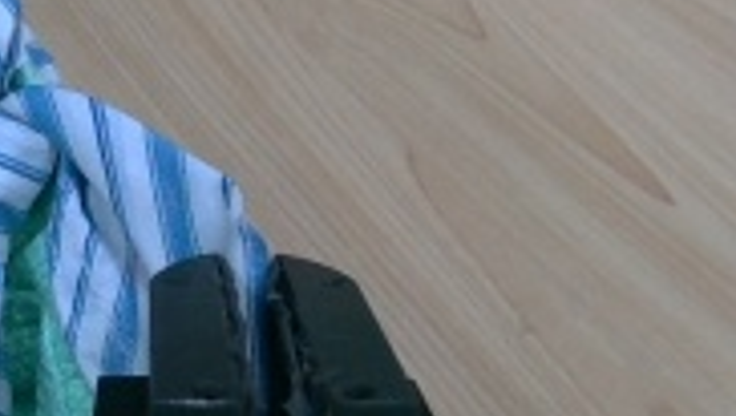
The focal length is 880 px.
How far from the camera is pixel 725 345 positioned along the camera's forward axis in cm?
24.7

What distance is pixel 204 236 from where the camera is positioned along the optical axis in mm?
92

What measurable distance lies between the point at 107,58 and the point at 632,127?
0.153 m

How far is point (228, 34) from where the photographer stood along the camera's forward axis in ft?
0.851

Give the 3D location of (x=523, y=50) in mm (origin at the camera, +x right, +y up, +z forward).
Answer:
(44, 47, 284)

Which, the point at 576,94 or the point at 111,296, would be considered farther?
the point at 576,94

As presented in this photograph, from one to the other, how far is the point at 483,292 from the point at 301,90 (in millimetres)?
76

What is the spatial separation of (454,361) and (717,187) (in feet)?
0.327

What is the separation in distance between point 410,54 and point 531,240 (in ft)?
0.219

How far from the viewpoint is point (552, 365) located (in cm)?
23.0

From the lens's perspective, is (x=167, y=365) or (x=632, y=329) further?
(x=632, y=329)

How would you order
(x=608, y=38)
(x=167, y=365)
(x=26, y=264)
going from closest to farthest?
(x=167, y=365) → (x=26, y=264) → (x=608, y=38)

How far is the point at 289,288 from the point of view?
0.309ft

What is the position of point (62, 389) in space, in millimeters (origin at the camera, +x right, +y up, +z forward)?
(-33, -20, 92)

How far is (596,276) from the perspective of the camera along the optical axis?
24.8cm

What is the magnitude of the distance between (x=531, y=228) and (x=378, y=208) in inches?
1.64

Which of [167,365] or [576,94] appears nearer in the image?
[167,365]

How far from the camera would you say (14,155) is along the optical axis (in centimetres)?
9.3

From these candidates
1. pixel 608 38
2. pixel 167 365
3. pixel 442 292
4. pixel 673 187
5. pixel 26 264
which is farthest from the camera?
pixel 608 38

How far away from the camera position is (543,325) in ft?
0.774

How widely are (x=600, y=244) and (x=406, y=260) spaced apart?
54 mm

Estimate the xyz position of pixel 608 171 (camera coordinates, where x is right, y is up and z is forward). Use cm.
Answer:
(6.5, 1.0, 26.7)

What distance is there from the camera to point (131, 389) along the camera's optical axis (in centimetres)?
8.0
